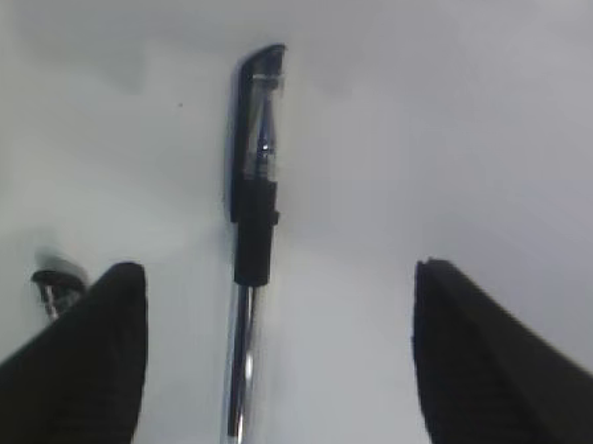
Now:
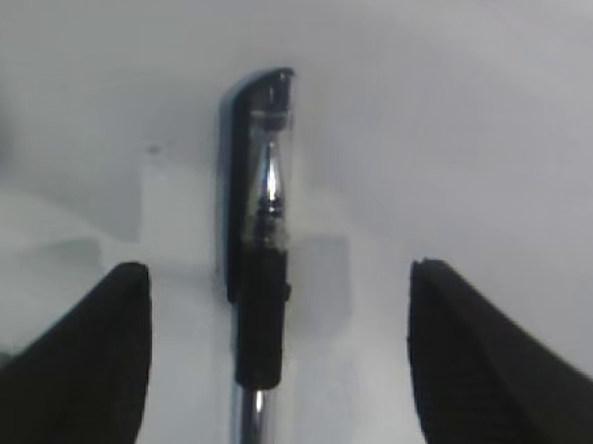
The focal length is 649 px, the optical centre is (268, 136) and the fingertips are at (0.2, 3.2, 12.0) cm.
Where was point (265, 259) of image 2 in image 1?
[259, 186]
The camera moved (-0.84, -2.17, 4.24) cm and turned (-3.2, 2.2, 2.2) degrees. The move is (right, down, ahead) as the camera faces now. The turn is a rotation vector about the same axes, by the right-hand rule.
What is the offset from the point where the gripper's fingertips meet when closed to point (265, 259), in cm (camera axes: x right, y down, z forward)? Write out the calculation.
Match in image 1: (259, 186)
Lens distortion: small
With the camera's turn undone = (259, 186) rotated by (3.2, -2.2, -2.2) degrees = (235, 150)
Parallax in y = 150 - 259 = -109 px
Pixels from centre = 150 - 136 = 14 px
Depth = (focal length * move down - pixels from centre * move ahead) / parallax = (649 * (-2.17) - 14 * 4.24) / (-109) = (-1408.33 - 59.36) / (-109) = -1467.69 / (-109) = 13.5 cm
Right of the camera = (x - centre x) * depth / focal length = (265 - 268) * 13.5 / 649 = -0.1 cm
Down from the camera = (y - centre y) * depth / focal length = (259 - 136) * 13.5 / 649 = 2.6 cm
Offset = (right, down, depth) - fingertips = (-0.1, 2.6, 13.5) - (0.2, 3.2, 12.0) = (-0.3, -0.6, 1.5) cm
Between the fingers? no
